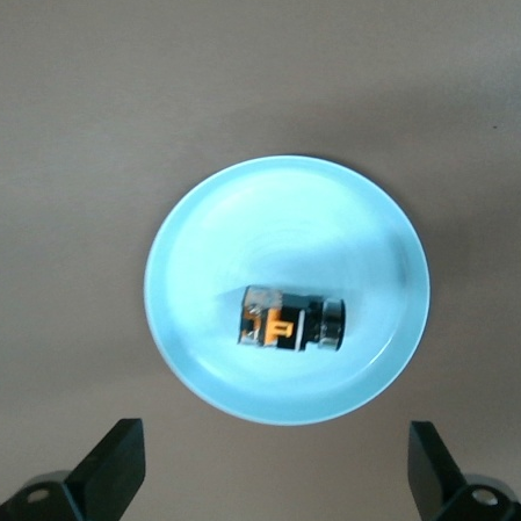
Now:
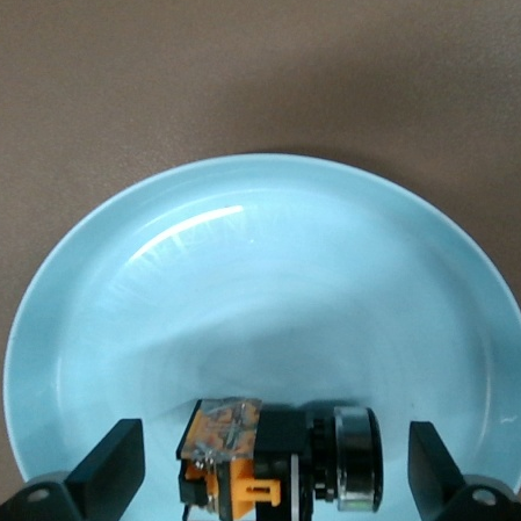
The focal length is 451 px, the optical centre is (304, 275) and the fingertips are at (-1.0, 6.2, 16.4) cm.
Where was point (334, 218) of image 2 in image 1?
[336, 195]
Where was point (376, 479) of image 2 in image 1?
[340, 332]
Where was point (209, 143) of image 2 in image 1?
[275, 145]
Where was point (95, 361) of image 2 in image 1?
[195, 257]
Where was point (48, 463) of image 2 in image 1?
[162, 312]
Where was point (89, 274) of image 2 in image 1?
[201, 209]
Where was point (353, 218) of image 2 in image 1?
[346, 196]
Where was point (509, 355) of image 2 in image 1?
[417, 280]
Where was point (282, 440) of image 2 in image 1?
[296, 303]
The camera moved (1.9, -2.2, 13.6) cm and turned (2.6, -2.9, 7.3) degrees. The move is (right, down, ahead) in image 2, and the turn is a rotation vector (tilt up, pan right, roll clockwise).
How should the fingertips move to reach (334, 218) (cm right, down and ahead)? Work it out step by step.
In image 1: (336, 195)
Lens distortion: small, but there's too little parallax to triangulate reliably
Depth ≈ 14.7 cm
Right of the camera = (x - centre x) × depth / focal length = (334 - 304) × 14.7 / 451 = 1.0 cm
Down from the camera = (y - centre y) × depth / focal length = (218 - 275) × 14.7 / 451 = -1.9 cm
Offset = (right, down, depth) - fingertips = (1.0, -1.9, 14.7) - (-1.0, 6.2, 16.4) = (2.0, -8.1, -1.7) cm
Would closing now pinch that exact spot? no
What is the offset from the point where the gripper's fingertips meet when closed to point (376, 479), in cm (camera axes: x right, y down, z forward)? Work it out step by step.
In image 1: (340, 332)
Lens distortion: small
With the camera's turn undone = (340, 332) rotated by (-2.6, 2.9, -7.3) degrees = (372, 347)
Shift in y = 347 - 479 = -132 px
Pixels from centre = 347 - 275 = 72 px
Depth = (focal length × move down - pixels from centre × move ahead) / shift = (451 × (-2.2) - 72 × 13.6) / (-132) = (-992.2 - 979.2) / (-132) = -1971.4 / (-132) = 14.9 cm
Right of the camera = (x - centre x) × depth / focal length = (376 - 304) × 14.9 / 451 = 2.4 cm
Down from the camera = (y - centre y) × depth / focal length = (479 - 275) × 14.9 / 451 = 6.7 cm
Offset = (right, down, depth) - fingertips = (2.4, 6.7, 14.9) - (-1.0, 6.2, 16.4) = (3.4, 0.5, -1.5) cm
Would closing now pinch that exact spot? maybe
